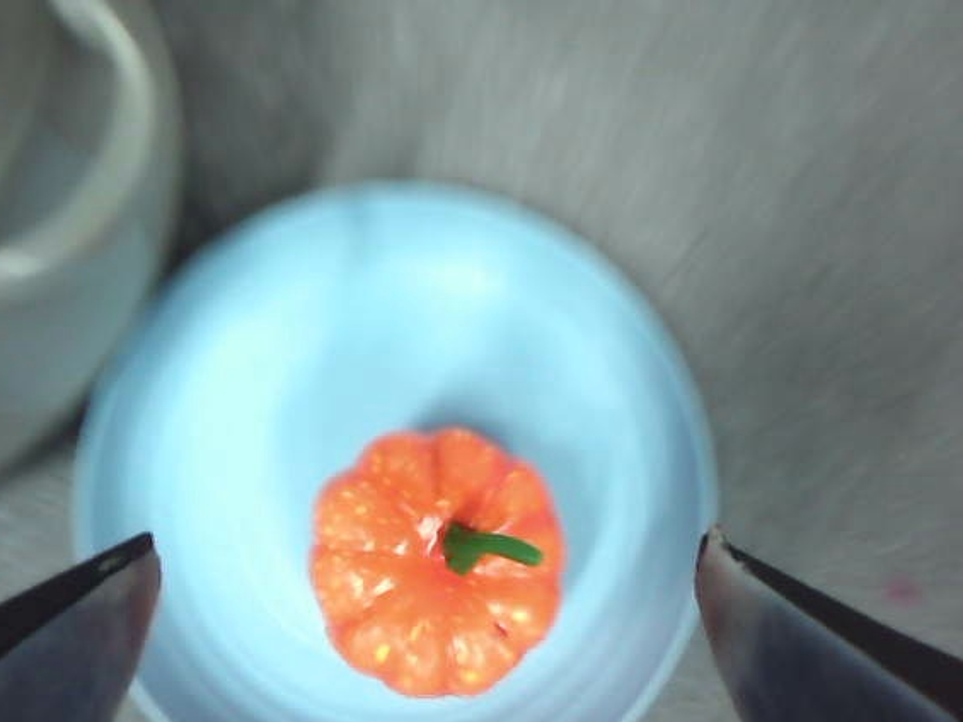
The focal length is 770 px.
Query: So how far away from us is the orange-red pumpkin in this picture (cm)? A rough figure will do.
Result: 21
Query: Planning a pinch grasp on the orange-red pumpkin: how wide is it (cm)? A rough figure will do.
Result: 7
Query: Distance of the blue plate located at (249,358) relative to the orange-red pumpkin located at (435,559) (cm)? A rough figure will do.
Result: 11
Query: Distance of the blue plate from the lens (cm)? A rough figure will do.
Result: 28
